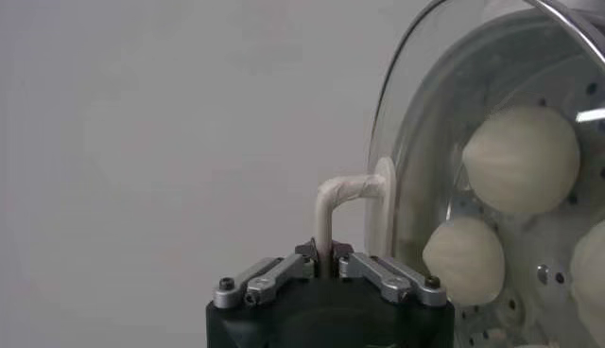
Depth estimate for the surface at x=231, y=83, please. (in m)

Its depth is about 0.481 m.

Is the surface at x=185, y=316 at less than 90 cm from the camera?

yes

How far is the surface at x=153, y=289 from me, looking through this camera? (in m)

Depth: 0.485 m.

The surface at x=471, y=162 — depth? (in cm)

24.5 cm, roughly.

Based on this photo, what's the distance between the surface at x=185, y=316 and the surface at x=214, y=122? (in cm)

Estimated: 31.0 cm.

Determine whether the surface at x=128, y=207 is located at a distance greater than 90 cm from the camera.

no

